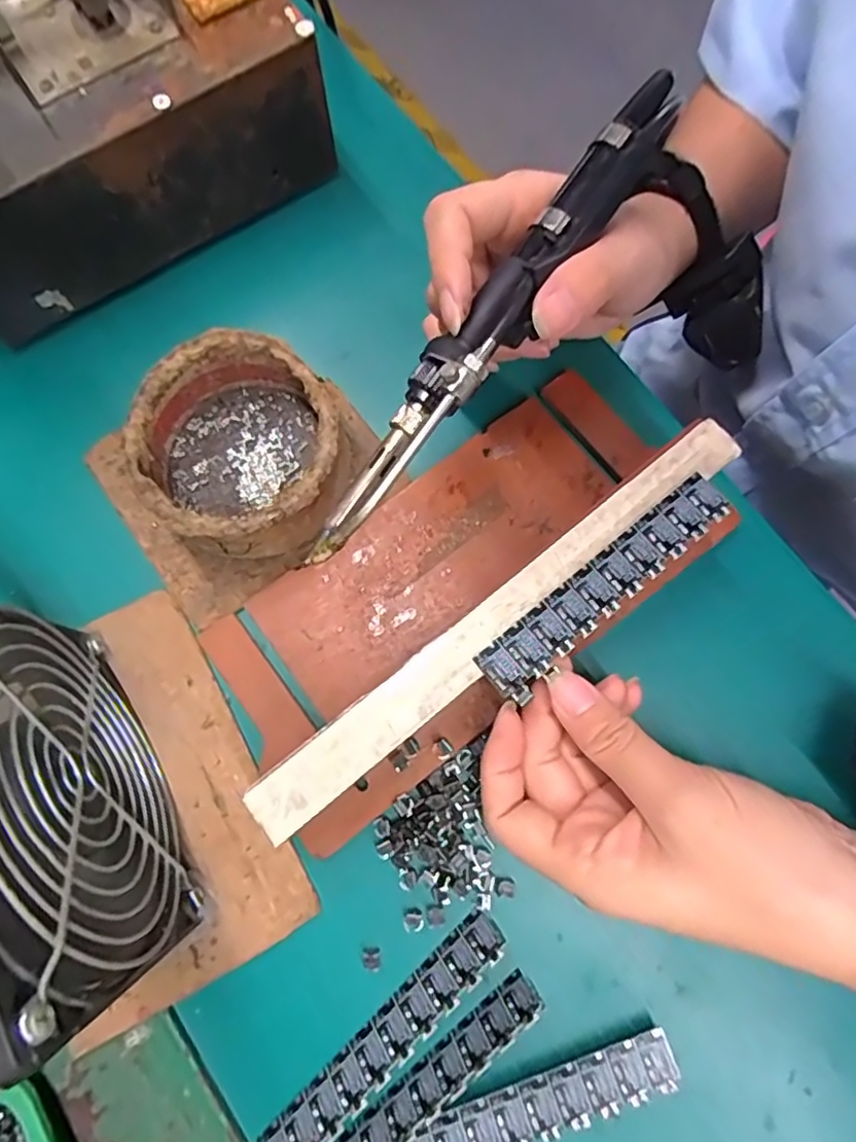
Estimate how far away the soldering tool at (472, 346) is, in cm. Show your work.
Opposite edges: (677, 101), (308, 556)
Physical size across the line of sight ≈ 19.8 cm
Apparent size = √((677 - 308)² + (556 - 101)²) = 586 px
Focal length ≈ 630 px
Distance from the camera = focal length × physical size / apparent size = 630 × 19.8 / 586 = 21.3 cm
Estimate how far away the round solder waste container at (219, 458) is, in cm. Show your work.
Opposite edges: (235, 330), (235, 558)
Physical size across the line of sight ≈ 9.4 cm
Apparent size = 558 - 330 = 228 px
Distance from the camera = focal length × physical size / apparent size = 630 × 9.4 / 228 = 26.0 cm
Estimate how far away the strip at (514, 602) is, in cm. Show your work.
Opposite edges: (265, 835), (738, 453)
Physical size across the line of sight ≈ 21.8 cm
Apparent size = √((738 - 265)² + (835 - 453)²) = 608 px
Distance from the camera = focal length × physical size / apparent size = 630 × 21.8 / 608 = 22.6 cm
